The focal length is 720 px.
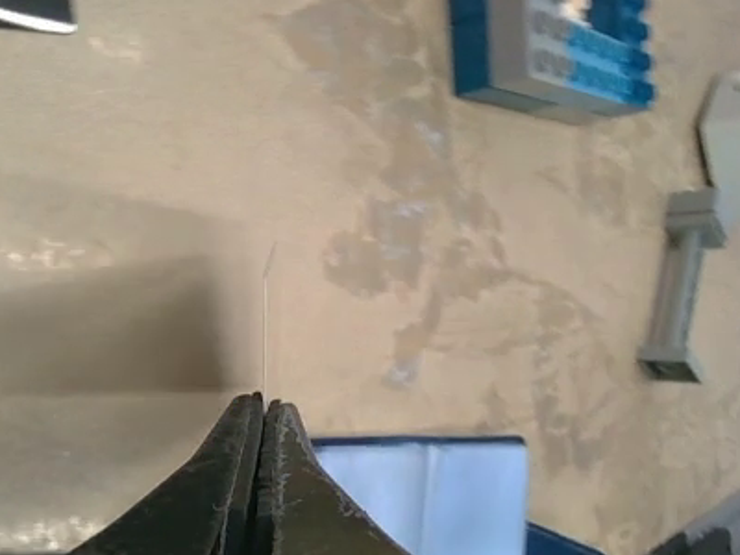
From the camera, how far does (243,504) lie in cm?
8.8

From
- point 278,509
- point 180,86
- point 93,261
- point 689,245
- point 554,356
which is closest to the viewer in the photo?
point 278,509

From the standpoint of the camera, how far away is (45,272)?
0.18m

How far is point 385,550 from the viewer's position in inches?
2.92

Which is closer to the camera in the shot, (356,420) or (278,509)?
(278,509)

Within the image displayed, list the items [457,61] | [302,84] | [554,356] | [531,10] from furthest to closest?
[554,356] > [457,61] > [531,10] > [302,84]

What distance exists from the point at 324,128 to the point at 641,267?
300mm

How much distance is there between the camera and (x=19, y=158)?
0.18m

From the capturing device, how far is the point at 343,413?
267 millimetres

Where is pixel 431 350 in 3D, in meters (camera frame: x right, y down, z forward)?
(0.026, 0.031, 0.310)

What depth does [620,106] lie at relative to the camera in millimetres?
384

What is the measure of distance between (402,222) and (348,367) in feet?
0.21

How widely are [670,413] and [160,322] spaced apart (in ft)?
1.40

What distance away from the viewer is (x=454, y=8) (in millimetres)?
328

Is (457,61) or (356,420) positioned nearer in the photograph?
(356,420)

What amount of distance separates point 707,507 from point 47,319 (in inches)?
21.77

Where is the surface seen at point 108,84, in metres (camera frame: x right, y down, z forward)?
(-0.074, -0.055, 0.199)

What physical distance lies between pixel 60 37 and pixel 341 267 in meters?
0.12

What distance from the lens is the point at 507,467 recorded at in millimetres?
317

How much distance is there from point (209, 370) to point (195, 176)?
61mm

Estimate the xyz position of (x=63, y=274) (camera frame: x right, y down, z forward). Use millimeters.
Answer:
(-82, -1, 186)

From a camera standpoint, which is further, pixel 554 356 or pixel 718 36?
pixel 718 36

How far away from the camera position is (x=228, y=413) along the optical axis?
13.0 cm
